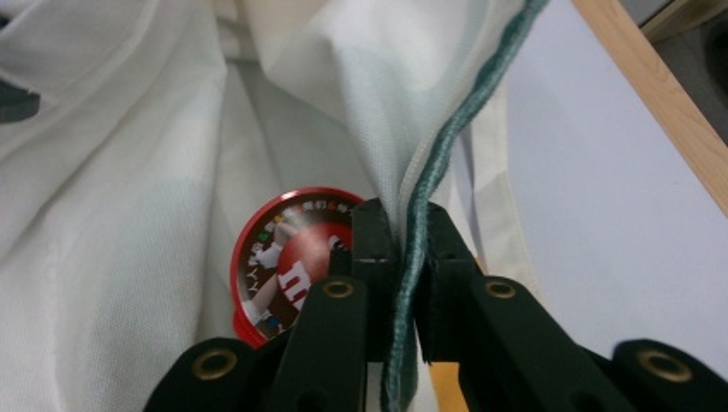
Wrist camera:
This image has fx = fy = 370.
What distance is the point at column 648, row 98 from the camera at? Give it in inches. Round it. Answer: Estimated at 13 in.
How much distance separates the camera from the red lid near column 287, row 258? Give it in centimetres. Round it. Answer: Looks like 13 cm.
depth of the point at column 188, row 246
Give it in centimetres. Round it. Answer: Somewhere near 17 cm.
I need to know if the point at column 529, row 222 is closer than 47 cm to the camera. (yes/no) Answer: Yes.
